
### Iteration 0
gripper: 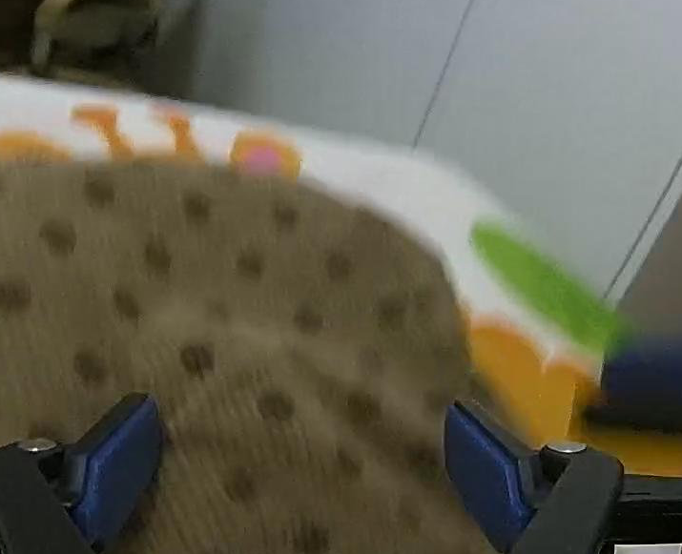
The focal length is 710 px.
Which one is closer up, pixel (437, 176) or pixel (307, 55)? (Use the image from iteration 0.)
Pixel (437, 176).

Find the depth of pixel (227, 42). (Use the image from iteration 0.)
Approx. 145cm.


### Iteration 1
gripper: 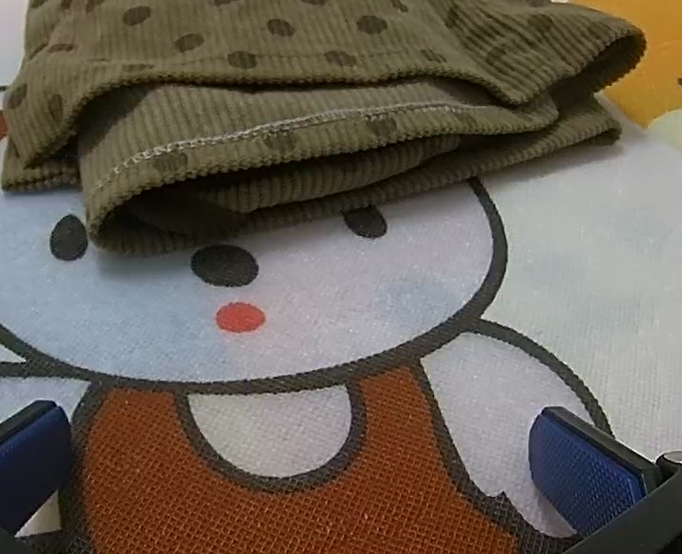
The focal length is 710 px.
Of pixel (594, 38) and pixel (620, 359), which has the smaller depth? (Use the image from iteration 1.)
Pixel (620, 359).

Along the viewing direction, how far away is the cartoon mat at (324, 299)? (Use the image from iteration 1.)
Approx. 20cm.

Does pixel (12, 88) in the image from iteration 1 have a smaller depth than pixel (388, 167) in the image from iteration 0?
Yes.

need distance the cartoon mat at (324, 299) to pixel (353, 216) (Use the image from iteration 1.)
Approx. 4cm.

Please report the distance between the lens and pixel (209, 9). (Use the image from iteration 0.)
Approx. 149cm.

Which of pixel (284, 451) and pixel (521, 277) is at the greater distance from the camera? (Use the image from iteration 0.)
Pixel (521, 277).

